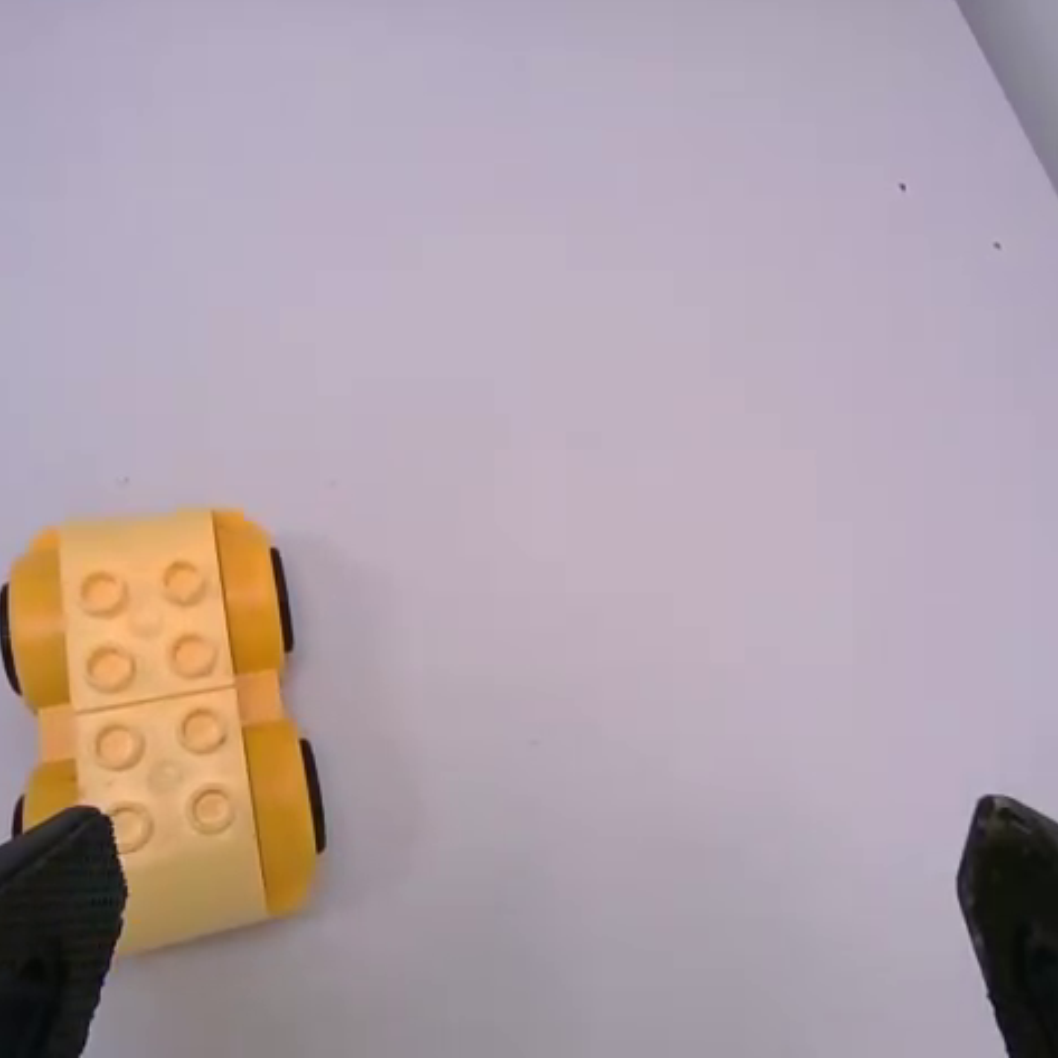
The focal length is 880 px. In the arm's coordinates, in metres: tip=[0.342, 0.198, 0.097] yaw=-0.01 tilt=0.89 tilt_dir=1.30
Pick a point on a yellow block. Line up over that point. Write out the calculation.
Yellow block: pixel (164, 761)
Spot straight below the gripper: (378, 879)
Error right in the picture ≈ -0.049 m
Error up in the picture ≈ 0.021 m
Picture right, in the arm's axes = (cos(yaw), sin(yaw)) = (cos(-0.01), sin(-0.01)) = (1.000, -0.010)
Picture up, in the arm's axes = (-sin(yaw), cos(yaw)) = (0.010, 1.000)
Move = error right × picture right + error up × picture up = -0.049 × (1.000, -0.010) + 0.021 × (0.010, 1.000) = (-0.049, 0.021) m
Goal = tip + move = (0.342, 0.198) + (-0.049, 0.021) = (0.293, 0.219) m
Distance to move = √((-0.049)² + 0.021²) = 0.053 m
Lined up before the move (within 0.02 m)? 0.053 ≥ 0.02, so no
